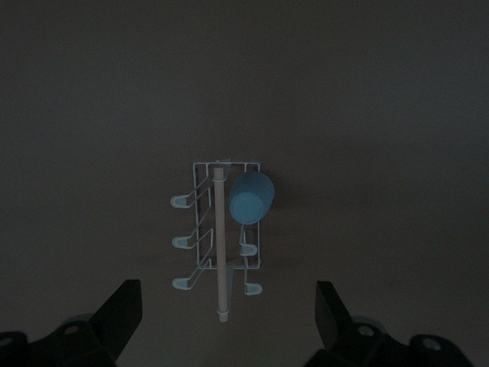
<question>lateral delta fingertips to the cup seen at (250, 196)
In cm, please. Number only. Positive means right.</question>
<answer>1.5</answer>
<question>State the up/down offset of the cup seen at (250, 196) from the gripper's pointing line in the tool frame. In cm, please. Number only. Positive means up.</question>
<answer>2.2</answer>
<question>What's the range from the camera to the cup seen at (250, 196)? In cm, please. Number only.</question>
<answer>44.8</answer>
